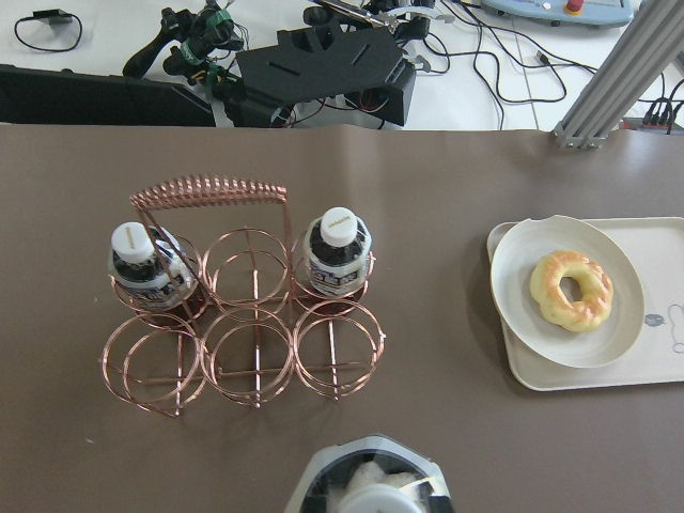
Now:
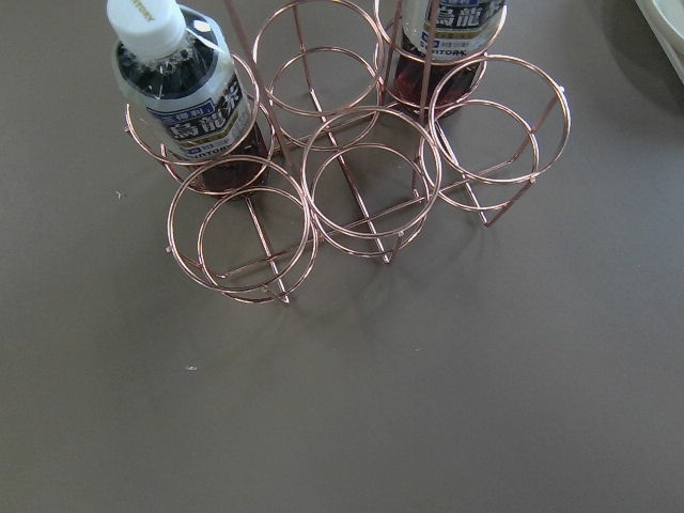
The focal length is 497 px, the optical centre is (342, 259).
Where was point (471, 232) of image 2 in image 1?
[325, 404]
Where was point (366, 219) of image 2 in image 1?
[255, 371]
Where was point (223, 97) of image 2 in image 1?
[166, 285]
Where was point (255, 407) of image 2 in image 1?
[125, 486]
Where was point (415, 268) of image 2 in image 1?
[276, 418]
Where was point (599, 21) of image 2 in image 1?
[461, 284]
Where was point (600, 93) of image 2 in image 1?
[445, 334]
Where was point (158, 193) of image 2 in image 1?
[121, 307]
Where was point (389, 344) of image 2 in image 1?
[237, 469]
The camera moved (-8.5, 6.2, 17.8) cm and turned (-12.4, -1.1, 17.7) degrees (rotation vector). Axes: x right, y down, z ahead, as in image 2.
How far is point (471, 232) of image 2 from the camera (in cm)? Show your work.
Match in image 1: (325, 404)
Lens distortion: small
Without the rotation = (325, 404) rotated by (12.4, 1.1, -17.7) degrees = (362, 291)
Shift in x = 362 - 471 = -109 px
Pixels from centre = 362 - 342 = 20 px
Depth = (focal length * move right - pixels from centre * move ahead) / shift = (497 * (-8.5) - 20 * 17.8) / (-109) = (-4224.5 - 356) / (-109) = -4580.5 / (-109) = 42.0 cm
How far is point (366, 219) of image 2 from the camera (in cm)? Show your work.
Match in image 1: (255, 371)
Lens distortion: small
Without the rotation = (255, 371) rotated by (12.4, 1.1, -17.7) degrees = (288, 282)
Shift in x = 288 - 366 = -78 px
Pixels from centre = 288 - 342 = -54 px
Depth = (focal length * move right - pixels from centre * move ahead) / shift = (497 * (-8.5) - (-54) * 17.8) / (-78) = (-4224.5 - (-961.2)) / (-78) = -3263.3 / (-78) = 41.8 cm
